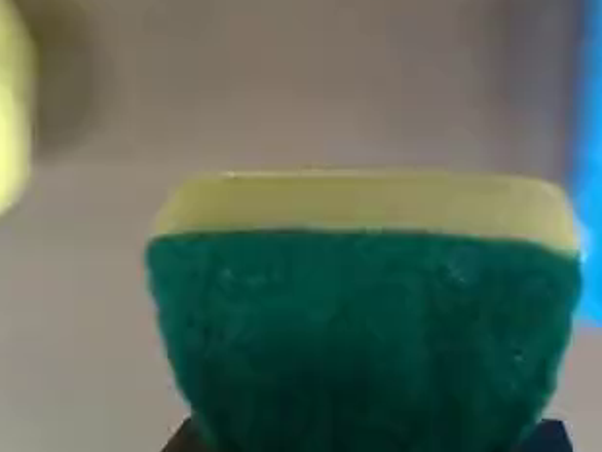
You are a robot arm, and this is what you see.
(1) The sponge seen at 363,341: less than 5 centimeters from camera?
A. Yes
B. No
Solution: B. No
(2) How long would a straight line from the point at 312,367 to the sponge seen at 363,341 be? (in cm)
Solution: 0.9 centimeters.
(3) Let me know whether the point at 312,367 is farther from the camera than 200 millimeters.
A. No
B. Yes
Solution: A. No
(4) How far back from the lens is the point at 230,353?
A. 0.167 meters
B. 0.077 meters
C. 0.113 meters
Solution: C. 0.113 meters
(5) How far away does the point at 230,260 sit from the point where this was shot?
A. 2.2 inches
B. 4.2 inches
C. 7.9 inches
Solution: B. 4.2 inches
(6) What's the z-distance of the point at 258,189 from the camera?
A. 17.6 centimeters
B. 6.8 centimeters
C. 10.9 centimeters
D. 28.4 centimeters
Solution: C. 10.9 centimeters
